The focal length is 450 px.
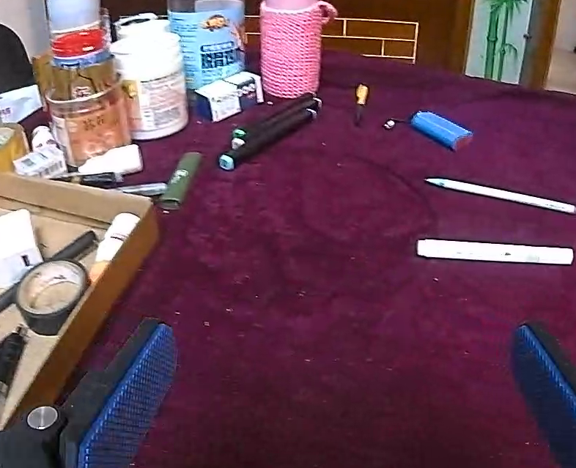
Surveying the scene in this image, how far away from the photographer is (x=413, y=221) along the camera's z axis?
1.179 feet

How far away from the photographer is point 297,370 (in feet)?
0.82

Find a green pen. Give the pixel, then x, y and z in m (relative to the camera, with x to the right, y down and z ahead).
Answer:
[179,179], at (-0.099, -0.049, 0.401)

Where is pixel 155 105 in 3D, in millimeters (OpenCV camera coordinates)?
(-147, -136, 463)

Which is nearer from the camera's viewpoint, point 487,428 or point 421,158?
point 487,428

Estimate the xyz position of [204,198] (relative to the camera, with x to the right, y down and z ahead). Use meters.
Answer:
(-0.073, -0.031, 0.392)

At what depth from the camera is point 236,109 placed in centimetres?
53.1

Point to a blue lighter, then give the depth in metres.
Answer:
(441, 129), 0.465 metres

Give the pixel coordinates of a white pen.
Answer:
(500, 195)

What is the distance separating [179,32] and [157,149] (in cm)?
15.6

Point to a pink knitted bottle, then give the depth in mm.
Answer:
(289, 42), 516 mm

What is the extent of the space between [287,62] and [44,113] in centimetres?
36.4

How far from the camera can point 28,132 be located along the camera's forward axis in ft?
1.72

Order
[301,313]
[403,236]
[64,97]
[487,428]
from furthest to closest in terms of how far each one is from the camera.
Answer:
[64,97] > [403,236] > [301,313] > [487,428]

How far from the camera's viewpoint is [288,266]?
32.1 cm

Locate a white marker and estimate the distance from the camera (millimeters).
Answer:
(496, 252), 312 millimeters

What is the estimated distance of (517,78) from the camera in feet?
4.09

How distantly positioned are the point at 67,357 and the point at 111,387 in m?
0.18

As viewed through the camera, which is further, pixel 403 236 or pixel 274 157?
pixel 274 157

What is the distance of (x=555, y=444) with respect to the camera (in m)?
0.07

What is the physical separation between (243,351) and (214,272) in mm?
74

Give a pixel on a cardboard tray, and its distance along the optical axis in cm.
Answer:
(134,238), 30.2 cm

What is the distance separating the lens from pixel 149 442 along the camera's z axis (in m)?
0.21
